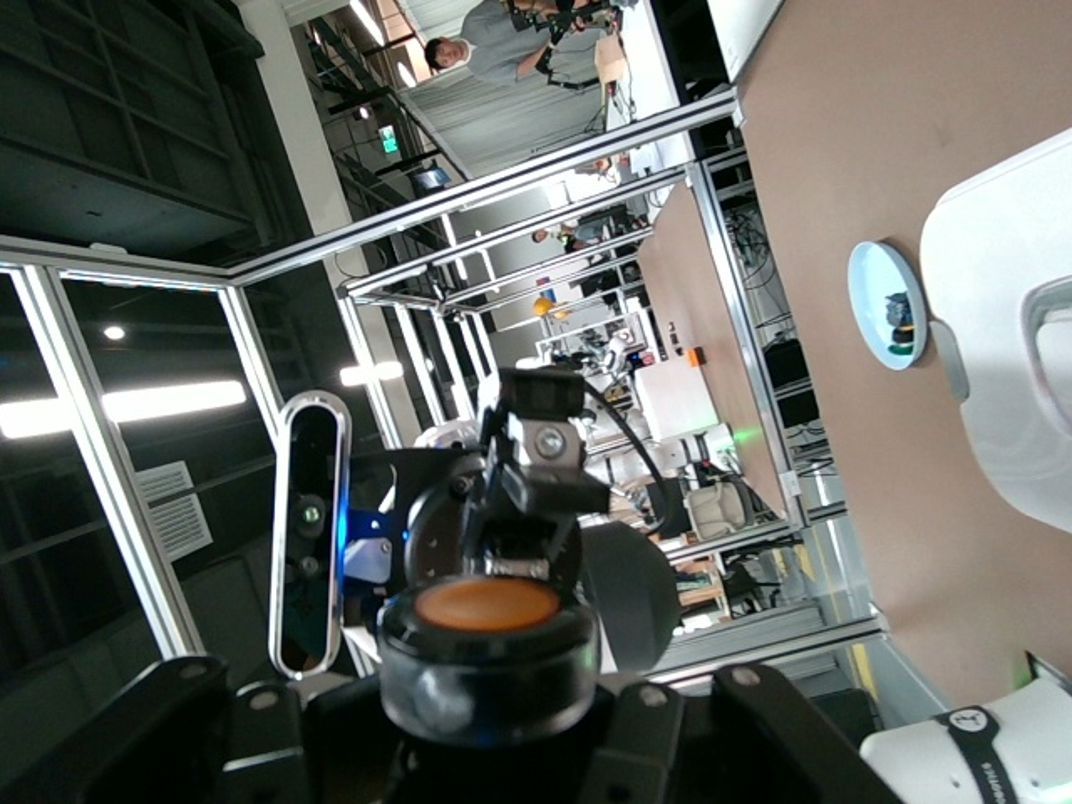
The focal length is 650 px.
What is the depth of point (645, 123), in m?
1.325
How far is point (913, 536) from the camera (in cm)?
107.3
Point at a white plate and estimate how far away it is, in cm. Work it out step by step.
Pixel: (880, 275)
Endpoints: (867, 242), (908, 366)
Apparent size = √((908 - 867)² + (366 - 242)²) = 131 px
Actual size ≈ 17.6 cm
Distance from the camera = focal length × actual size / apparent size = 650 × 17.6 / 131 = 87.3 cm
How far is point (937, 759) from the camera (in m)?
0.729
